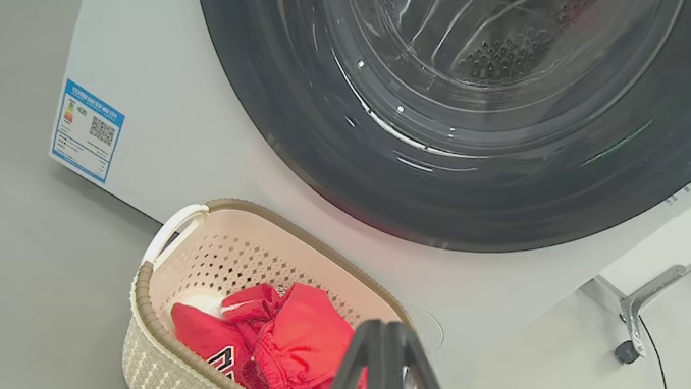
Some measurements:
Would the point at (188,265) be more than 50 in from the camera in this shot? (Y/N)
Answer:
N
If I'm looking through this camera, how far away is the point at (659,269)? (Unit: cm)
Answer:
119.3 cm
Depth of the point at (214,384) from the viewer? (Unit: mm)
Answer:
396 mm
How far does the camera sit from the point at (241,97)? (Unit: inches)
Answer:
19.6 in
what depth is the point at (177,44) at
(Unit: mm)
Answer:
527 mm
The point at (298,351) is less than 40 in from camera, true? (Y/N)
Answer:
Y
